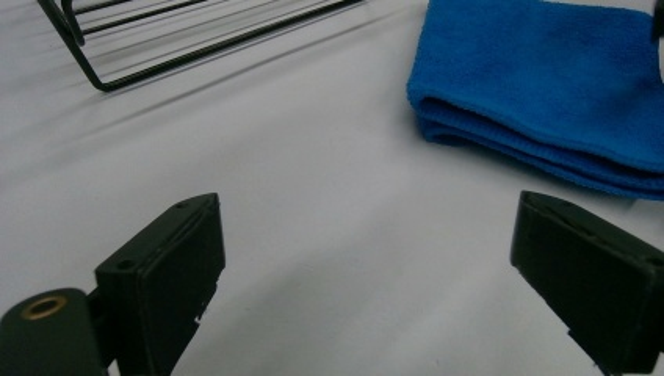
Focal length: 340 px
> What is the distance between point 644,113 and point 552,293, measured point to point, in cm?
16.7 centimetres
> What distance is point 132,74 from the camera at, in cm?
19.1 centimetres
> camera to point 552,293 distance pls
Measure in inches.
3.2 inches
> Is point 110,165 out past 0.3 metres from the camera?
Nope
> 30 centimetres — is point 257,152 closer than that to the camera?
Yep
